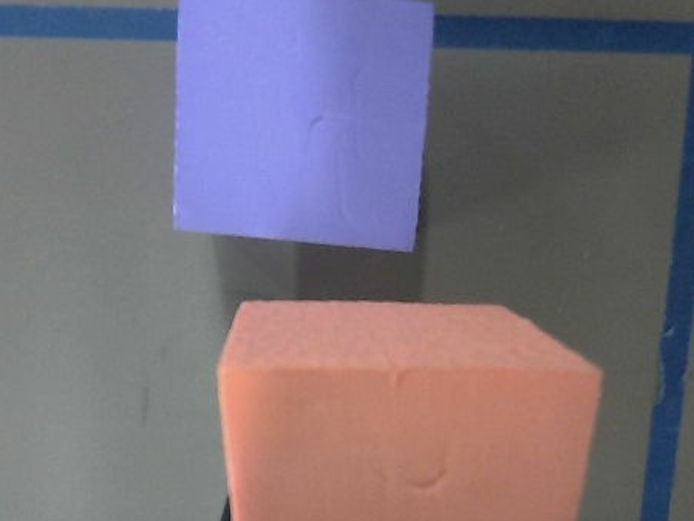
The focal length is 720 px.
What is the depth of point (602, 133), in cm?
23.3
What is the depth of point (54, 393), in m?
0.251
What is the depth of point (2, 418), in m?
0.252
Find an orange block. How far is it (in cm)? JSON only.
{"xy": [407, 439], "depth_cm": 10.9}
